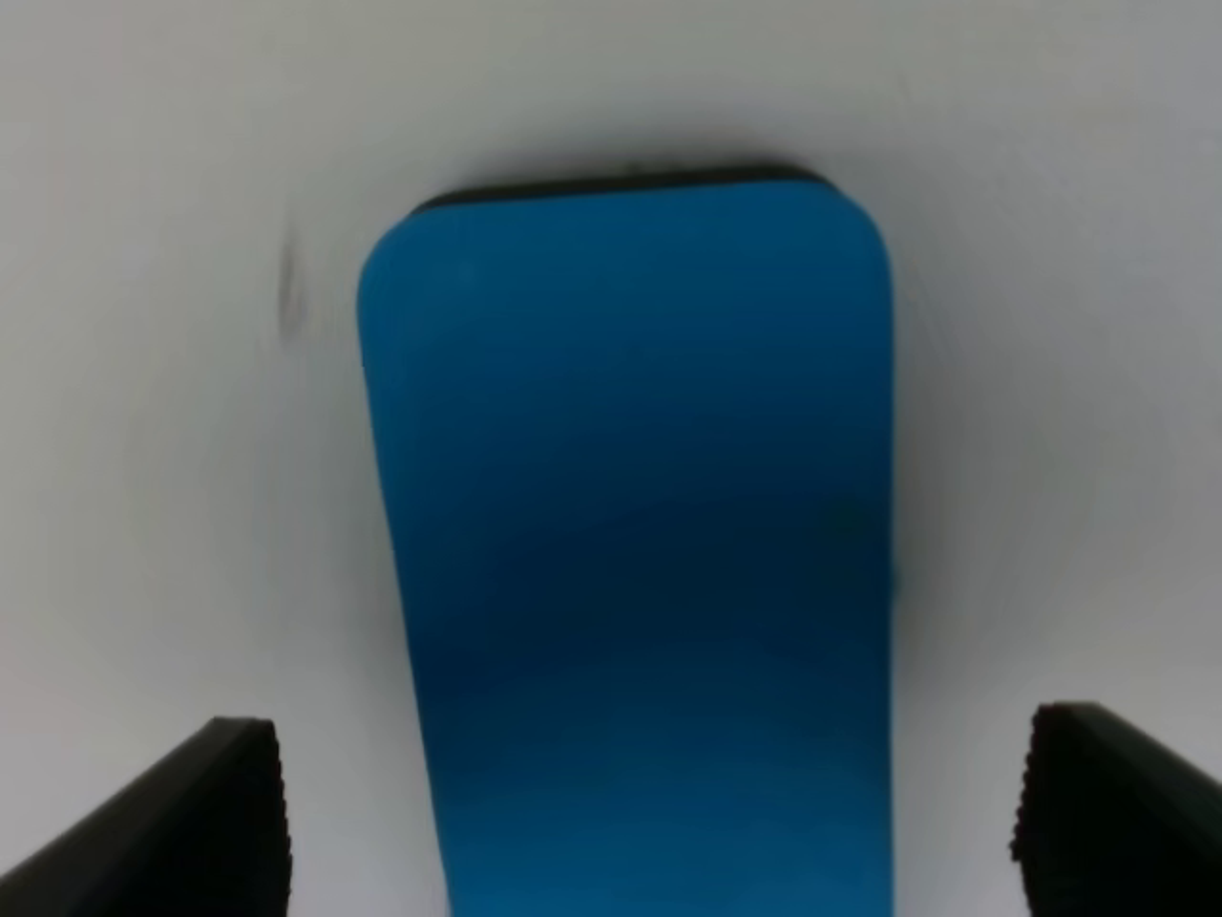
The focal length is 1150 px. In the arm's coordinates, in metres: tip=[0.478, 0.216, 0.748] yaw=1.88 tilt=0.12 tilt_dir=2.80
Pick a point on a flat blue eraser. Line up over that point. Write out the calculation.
Flat blue eraser: pixel (631, 514)
Spot straight below the gripper: (645, 710)
Error right in the image ~ -0.002 m
Error up in the image ~ 0.024 m
Image right, in the arm's axes = (cos(yaw), sin(yaw)) = (cos(1.88), sin(1.88)) = (-0.304, 0.953)
Image up, in the arm's axes = (-sin(yaw), cos(yaw)) = (-0.953, -0.304)
Move = error right * image right + error up * image up = -0.002 * (-0.304, 0.953) + 0.024 * (-0.953, -0.304) = (-0.022, -0.009) m
Goal = tip + move = (0.478, 0.216) + (-0.022, -0.009) = (0.456, 0.207) m
Length of the move = sqrt((-0.022)**2 + (-0.009)**2) = 0.024 m
Lined up before the move (within 0.02 m)? 0.024 >= 0.02, so no
